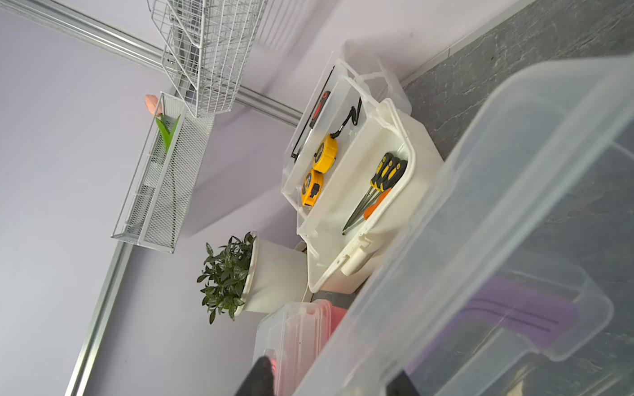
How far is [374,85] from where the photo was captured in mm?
428

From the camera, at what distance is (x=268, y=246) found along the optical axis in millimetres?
619

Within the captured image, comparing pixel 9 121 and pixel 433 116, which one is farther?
pixel 9 121

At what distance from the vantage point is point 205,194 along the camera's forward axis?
2.329 feet

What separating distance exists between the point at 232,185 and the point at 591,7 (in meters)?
0.659

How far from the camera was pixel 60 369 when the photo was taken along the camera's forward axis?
0.560 meters

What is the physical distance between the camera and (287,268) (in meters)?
0.613

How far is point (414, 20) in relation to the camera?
45.0 cm

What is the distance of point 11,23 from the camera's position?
0.604 meters

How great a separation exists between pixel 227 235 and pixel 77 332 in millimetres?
322

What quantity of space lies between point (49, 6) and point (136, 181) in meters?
0.352

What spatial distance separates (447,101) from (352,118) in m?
0.139

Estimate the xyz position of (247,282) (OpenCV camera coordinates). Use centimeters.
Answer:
(-13.0, 14.8, 56.8)

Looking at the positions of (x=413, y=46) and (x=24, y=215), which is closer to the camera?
(x=413, y=46)

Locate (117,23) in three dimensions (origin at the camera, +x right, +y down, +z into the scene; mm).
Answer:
(-401, -328, 622)

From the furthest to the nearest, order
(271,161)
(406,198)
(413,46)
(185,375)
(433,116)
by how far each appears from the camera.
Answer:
(271,161)
(185,375)
(413,46)
(433,116)
(406,198)

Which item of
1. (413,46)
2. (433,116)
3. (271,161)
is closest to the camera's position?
(433,116)

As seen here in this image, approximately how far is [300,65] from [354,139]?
26.8cm

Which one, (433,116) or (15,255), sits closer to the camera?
(433,116)

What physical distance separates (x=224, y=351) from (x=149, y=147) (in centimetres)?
44.1

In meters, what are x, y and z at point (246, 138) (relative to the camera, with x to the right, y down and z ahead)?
(-0.174, -0.137, 0.755)

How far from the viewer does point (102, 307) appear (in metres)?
0.584

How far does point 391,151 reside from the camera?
43.2 centimetres
